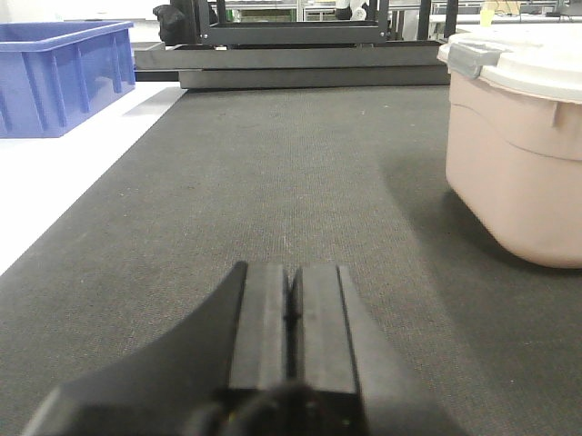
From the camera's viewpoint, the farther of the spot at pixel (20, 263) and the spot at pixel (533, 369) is the spot at pixel (20, 263).
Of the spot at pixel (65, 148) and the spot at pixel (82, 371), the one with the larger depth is the spot at pixel (65, 148).
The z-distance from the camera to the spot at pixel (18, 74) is 73.4 cm.
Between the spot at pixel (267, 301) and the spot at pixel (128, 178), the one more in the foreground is the spot at pixel (267, 301).
